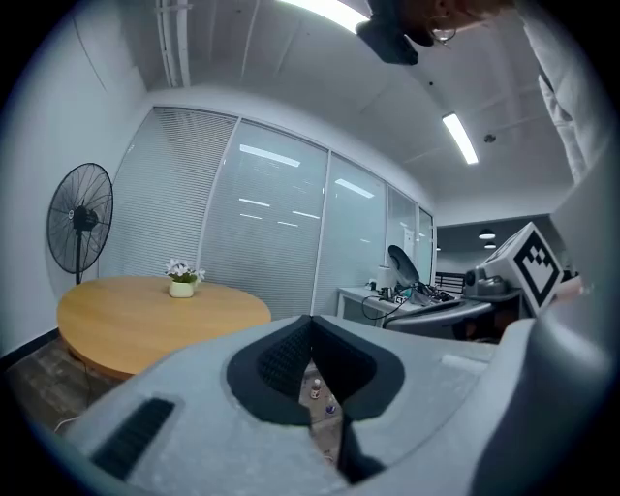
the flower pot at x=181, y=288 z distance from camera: 57.9 cm
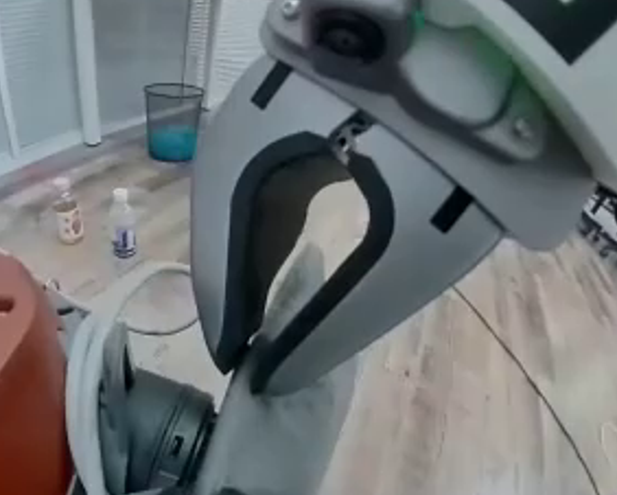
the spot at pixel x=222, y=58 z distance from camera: 196.1 cm
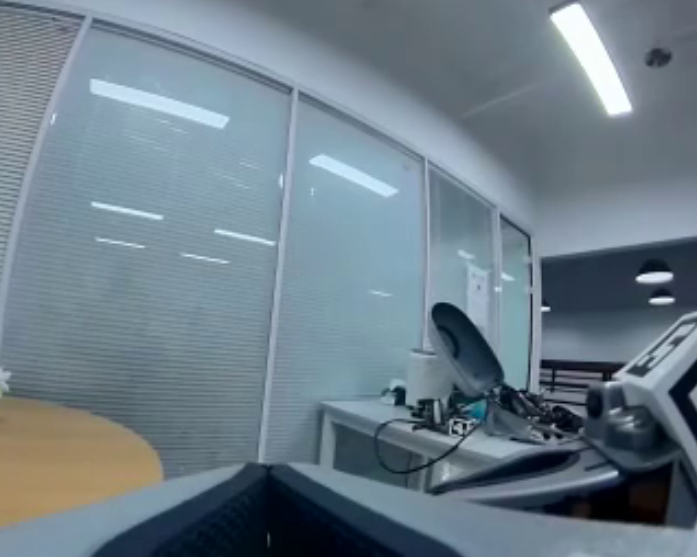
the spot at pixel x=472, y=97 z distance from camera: 317.1 cm
